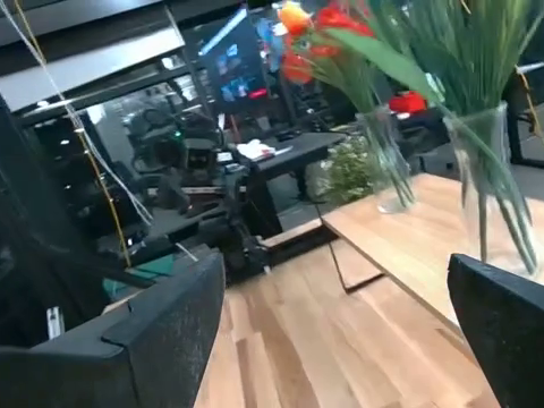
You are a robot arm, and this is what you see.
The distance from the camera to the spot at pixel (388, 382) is 41.9 centimeters.
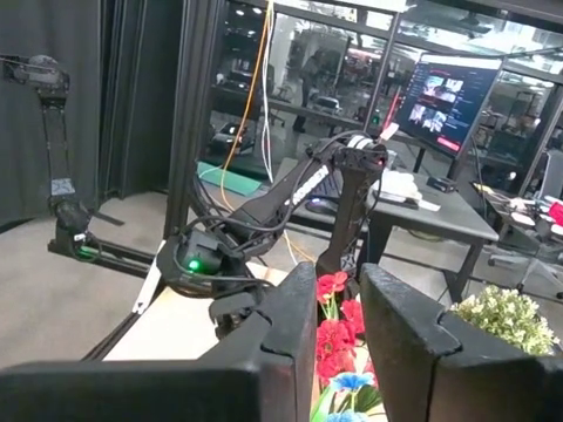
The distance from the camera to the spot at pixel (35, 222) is 249.4 centimeters.
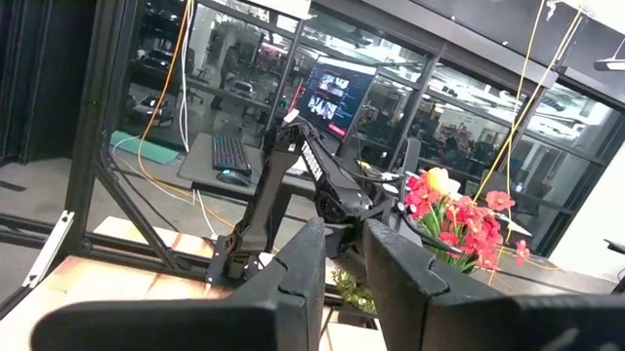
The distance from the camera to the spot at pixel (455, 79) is 372.0 centimeters.
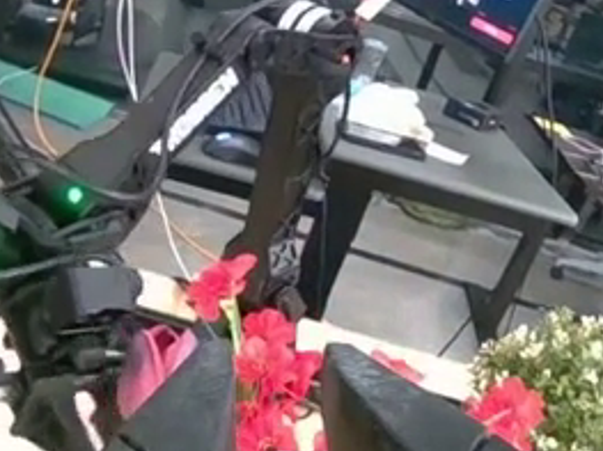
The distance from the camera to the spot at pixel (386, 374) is 9.4 centimeters.
